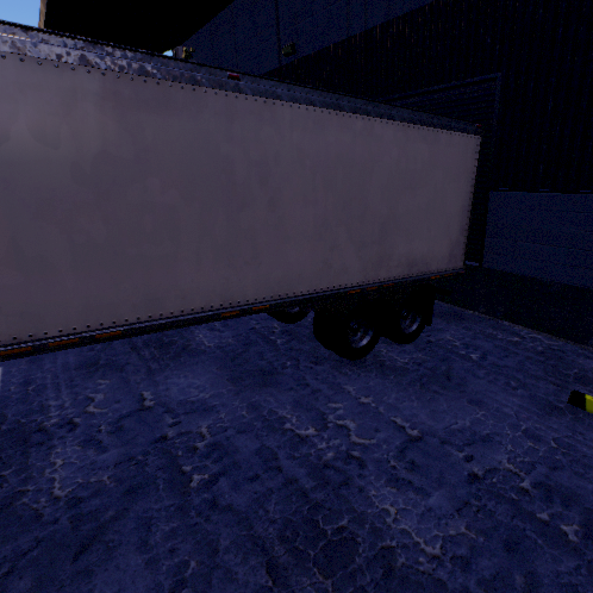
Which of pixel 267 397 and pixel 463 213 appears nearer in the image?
pixel 267 397

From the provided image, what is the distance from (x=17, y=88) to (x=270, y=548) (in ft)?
14.4

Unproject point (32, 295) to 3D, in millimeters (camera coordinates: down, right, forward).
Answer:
(-11, -2467, 3687)

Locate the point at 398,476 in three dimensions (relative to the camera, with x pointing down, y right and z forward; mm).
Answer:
(1891, 1078, 4006)

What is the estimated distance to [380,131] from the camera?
18.0ft

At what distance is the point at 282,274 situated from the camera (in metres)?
5.18

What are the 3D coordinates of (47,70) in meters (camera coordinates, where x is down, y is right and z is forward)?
(-1.94, -2.13, 3.32)

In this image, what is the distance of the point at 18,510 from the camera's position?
12.2 feet

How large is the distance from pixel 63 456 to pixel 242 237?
10.4 ft

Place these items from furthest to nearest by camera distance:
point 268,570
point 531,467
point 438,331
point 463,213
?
1. point 438,331
2. point 463,213
3. point 531,467
4. point 268,570

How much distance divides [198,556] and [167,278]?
2.68 meters

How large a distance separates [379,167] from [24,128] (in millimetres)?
4296

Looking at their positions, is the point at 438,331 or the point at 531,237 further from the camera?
the point at 438,331

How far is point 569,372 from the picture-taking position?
609cm

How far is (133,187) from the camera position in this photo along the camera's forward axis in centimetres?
392

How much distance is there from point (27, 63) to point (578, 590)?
240 inches

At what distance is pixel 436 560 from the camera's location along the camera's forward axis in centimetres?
313

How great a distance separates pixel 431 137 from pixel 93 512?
6.65m

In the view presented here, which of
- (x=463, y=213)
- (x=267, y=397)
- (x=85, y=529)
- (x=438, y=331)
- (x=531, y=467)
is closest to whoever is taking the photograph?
(x=85, y=529)

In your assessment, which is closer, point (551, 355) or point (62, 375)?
point (62, 375)

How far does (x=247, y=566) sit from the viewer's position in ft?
10.3

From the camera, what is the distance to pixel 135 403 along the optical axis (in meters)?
5.38

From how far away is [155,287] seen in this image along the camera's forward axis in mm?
4287
